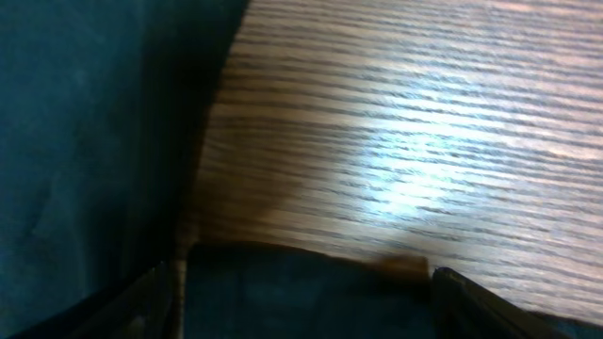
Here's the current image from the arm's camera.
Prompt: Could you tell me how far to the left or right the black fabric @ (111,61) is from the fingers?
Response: 0.056 m left

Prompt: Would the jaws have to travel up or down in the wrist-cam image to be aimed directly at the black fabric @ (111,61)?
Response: Up

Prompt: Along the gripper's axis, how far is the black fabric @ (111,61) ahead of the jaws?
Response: Approximately 0.024 m

